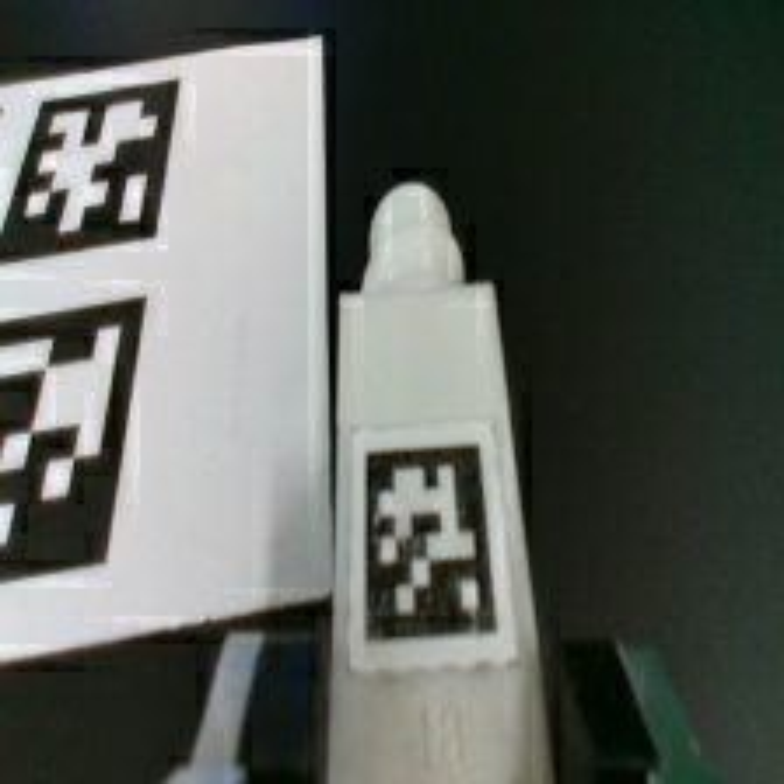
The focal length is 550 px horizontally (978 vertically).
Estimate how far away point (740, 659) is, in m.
0.111
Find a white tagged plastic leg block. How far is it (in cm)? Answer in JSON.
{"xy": [435, 673], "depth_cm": 7.2}
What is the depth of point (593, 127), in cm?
17.8
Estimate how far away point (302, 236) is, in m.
0.162
